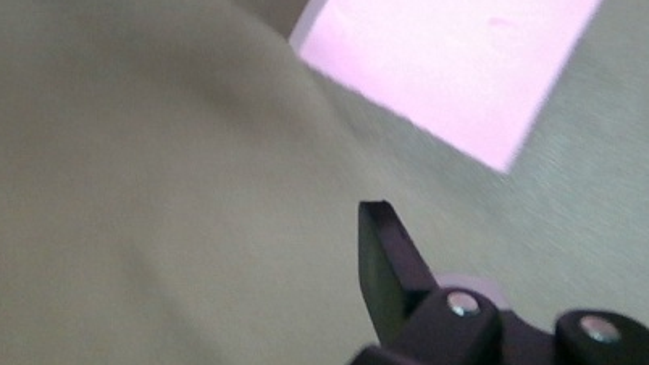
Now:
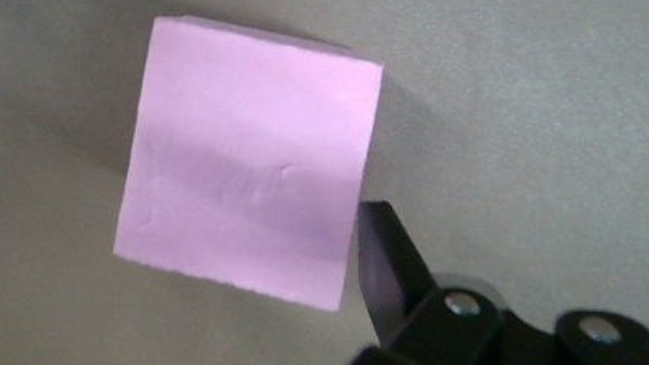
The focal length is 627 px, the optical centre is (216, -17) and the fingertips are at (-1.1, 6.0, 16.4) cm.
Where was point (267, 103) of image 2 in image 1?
out of view
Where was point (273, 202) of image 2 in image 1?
[473, 50]
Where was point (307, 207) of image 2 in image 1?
[505, 64]
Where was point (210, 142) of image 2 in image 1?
out of view
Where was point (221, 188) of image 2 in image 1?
[425, 22]
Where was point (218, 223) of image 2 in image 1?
[411, 56]
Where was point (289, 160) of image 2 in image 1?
[501, 14]
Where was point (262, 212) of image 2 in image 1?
[459, 56]
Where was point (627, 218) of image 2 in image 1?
out of view
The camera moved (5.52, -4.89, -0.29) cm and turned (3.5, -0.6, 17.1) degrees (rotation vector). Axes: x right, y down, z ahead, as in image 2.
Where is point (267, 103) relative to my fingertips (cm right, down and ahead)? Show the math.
Same point in image 1: out of view, so can't triangulate
Depth by eye ≈ 15.9 cm
Right of the camera = (x - centre x) * depth / focal length = (267 - 216) * 15.9 / 627 = 1.3 cm
Down from the camera = (y - centre y) * depth / focal length = (103 - (-17)) * 15.9 / 627 = 3.0 cm
From the fingertips = (right, down, depth) - fingertips = (1.3, 3.0, 15.9) - (-1.1, 6.0, 16.4) = (2.4, -3.0, -0.5) cm
Would the fingertips close on that exact spot? no
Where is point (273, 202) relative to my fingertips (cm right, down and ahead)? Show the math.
Same point in image 1: (473, 50)
Lens distortion: small
With the camera's turn undone = (473, 50) rotated by (-3.5, 0.6, -17.1) degrees = (496, 8)
Shift in x = 496 - 273 = 223 px
Pixels from centre = 496 - 216 = 280 px
Depth = (focal length * move right - pixels from centre * move ahead) / shift = (627 * 5.52 - 280 * (-0.29)) / 223 = (3461.04 - (-81.2)) / 223 = 3542.24 / 223 = 15.9 cm
Right of the camera = (x - centre x) * depth / focal length = (273 - 216) * 15.9 / 627 = 1.4 cm
Down from the camera = (y - centre y) * depth / focal length = (202 - (-17)) * 15.9 / 627 = 5.6 cm
From the fingertips = (right, down, depth) - fingertips = (1.4, 5.6, 15.9) - (-1.1, 6.0, 16.4) = (2.5, -0.4, -0.5) cm
Would the fingertips close on that exact spot? maybe
